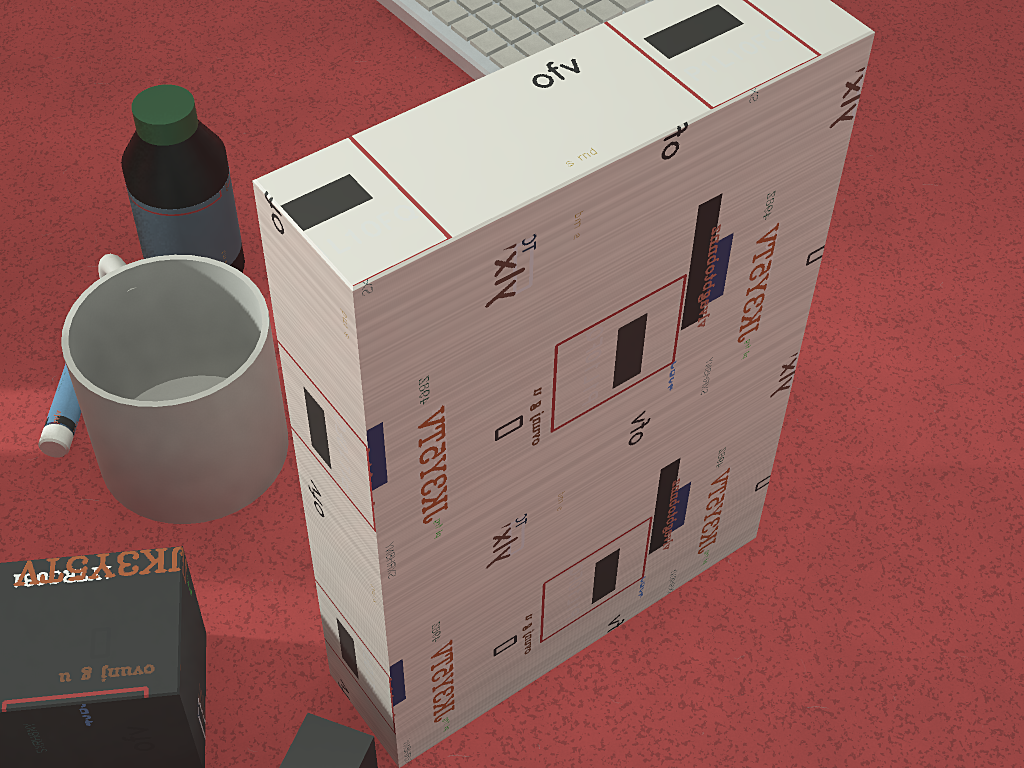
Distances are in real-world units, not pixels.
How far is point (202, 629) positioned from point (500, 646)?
5.37 inches

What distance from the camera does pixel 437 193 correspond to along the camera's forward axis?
0.439 metres

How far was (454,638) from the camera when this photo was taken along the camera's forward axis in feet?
1.928

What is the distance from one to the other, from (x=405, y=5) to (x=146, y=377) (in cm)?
32.4

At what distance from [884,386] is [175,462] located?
0.351 m

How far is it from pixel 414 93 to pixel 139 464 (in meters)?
0.333

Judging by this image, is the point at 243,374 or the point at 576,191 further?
the point at 243,374

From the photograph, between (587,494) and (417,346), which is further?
(587,494)

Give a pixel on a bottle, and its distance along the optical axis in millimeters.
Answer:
(180, 181), 744 millimeters

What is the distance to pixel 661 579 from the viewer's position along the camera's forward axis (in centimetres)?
67.4

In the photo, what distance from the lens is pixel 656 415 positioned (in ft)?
1.872

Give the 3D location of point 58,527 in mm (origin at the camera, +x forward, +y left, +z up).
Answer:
(710, 210, -67)

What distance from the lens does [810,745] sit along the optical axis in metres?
0.643

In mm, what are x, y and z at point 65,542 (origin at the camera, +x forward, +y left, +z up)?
(705, 206, -73)

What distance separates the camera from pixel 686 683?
2.170 ft

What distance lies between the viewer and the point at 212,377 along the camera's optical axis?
30.10 inches

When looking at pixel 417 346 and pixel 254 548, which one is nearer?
pixel 417 346

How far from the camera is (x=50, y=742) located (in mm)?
595
